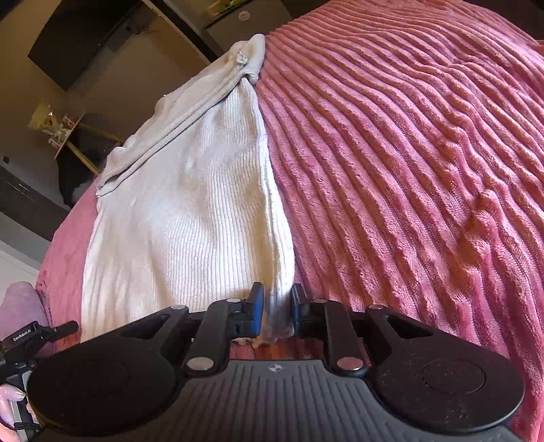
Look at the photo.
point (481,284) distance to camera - 101 mm
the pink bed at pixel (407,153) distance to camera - 150 mm
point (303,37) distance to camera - 296 mm
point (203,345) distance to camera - 64 mm
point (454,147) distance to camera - 131 mm
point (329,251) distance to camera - 160 mm
